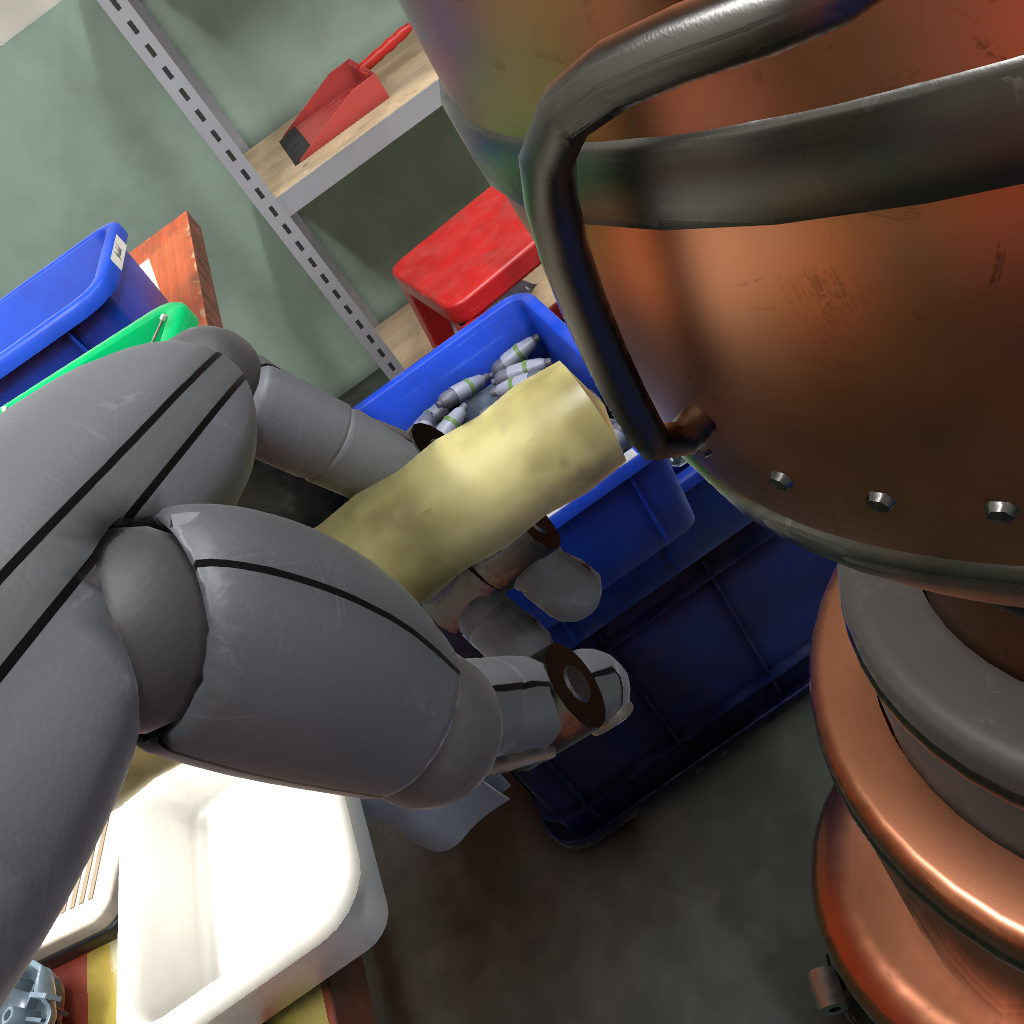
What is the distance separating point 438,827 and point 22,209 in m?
1.887

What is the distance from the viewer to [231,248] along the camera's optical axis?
2045 millimetres

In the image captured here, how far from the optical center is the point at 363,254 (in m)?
2.153

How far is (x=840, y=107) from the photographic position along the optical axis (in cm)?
14.4

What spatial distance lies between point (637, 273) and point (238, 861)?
29.4 centimetres

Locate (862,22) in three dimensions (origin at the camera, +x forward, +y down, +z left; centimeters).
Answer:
(13.3, -7.3, -5.2)

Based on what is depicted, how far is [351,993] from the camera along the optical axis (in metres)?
0.326

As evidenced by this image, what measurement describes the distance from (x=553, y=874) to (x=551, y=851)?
0.031m

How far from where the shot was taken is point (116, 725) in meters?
0.069

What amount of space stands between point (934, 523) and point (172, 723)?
199 millimetres

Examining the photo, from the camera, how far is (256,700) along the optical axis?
0.262ft

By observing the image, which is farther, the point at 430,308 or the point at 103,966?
the point at 430,308

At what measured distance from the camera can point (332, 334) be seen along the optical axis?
2231 mm

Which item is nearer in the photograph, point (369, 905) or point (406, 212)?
point (369, 905)

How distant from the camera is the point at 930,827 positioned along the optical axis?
496 millimetres

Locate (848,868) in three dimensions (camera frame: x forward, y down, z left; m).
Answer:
(0.729, 0.290, -0.274)

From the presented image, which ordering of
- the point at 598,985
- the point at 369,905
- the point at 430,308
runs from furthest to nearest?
the point at 430,308 → the point at 598,985 → the point at 369,905

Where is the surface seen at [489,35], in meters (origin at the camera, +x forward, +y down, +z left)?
(0.183, -0.097, 0.005)

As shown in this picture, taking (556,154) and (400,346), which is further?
(400,346)

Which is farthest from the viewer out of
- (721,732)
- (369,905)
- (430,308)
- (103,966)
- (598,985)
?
(430,308)

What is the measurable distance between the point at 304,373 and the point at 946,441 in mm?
2179

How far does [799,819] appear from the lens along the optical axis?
40.86 inches

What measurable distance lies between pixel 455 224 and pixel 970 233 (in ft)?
4.692
